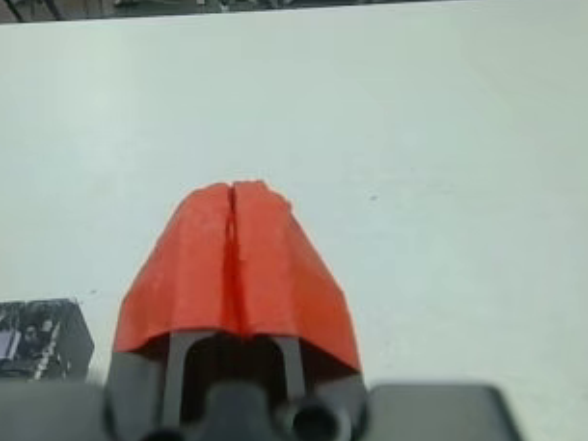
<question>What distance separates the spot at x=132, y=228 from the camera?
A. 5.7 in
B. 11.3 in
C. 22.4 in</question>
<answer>B</answer>
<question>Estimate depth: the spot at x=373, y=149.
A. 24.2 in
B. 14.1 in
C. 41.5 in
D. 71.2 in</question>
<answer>B</answer>
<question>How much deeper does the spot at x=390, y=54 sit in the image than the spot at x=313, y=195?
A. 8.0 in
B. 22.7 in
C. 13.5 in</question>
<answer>A</answer>
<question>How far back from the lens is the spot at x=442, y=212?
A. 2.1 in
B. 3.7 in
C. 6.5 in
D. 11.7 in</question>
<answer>D</answer>
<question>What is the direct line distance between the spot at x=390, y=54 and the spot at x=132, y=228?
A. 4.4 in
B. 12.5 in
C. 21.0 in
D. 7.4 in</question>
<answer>B</answer>
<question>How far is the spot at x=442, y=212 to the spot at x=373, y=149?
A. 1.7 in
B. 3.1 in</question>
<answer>B</answer>
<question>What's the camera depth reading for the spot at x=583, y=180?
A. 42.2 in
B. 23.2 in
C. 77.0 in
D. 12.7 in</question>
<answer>D</answer>
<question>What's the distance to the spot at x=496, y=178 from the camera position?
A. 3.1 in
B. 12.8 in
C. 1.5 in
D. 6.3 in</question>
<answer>B</answer>
